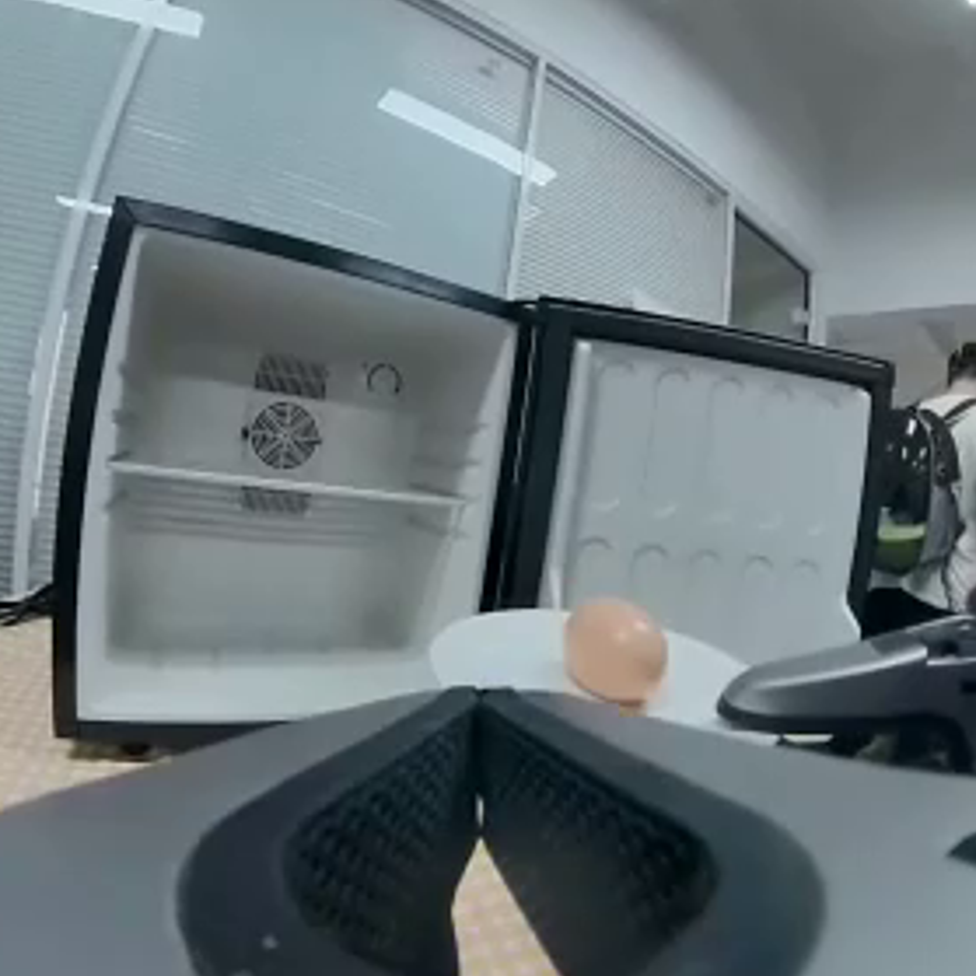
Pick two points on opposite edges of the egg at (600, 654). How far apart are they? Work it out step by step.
Actual size: about 4.2 cm
Edge pixels: (564, 654), (666, 654)
Apparent size = 666 - 564 = 102 px
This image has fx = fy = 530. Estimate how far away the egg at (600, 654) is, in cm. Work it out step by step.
Distance = focal length * actual size / apparent size = 530 * 4.2 / 102 = 21.8 cm
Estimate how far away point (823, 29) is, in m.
2.145
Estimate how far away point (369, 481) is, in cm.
69.6
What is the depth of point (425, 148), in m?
1.348
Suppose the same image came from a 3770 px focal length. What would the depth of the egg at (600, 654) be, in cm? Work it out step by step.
Distance = focal length * actual size / apparent size = 3770 * 4.2 / 102 = 155.2 cm
